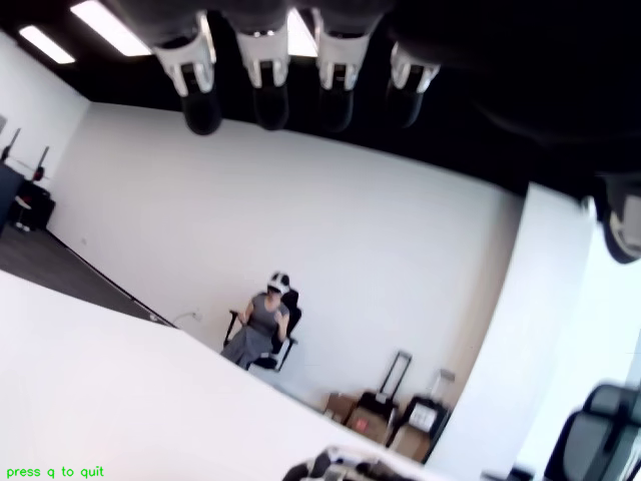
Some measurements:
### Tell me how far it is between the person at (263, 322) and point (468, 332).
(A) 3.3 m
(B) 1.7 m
(B) 1.7 m

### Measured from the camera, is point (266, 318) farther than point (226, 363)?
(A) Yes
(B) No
(A) Yes

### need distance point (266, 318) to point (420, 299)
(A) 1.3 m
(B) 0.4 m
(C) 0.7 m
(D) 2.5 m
(A) 1.3 m

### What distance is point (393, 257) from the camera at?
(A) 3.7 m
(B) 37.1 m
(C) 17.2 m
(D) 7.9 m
(A) 3.7 m

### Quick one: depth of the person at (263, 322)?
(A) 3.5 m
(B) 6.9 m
(A) 3.5 m

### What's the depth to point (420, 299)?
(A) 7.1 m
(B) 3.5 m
(B) 3.5 m

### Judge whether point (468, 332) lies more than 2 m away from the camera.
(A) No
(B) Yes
(B) Yes

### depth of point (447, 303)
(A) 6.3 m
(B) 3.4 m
(B) 3.4 m

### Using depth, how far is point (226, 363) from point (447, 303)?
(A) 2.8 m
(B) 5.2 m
(A) 2.8 m

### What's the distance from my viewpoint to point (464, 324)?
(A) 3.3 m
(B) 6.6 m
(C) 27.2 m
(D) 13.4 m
(A) 3.3 m

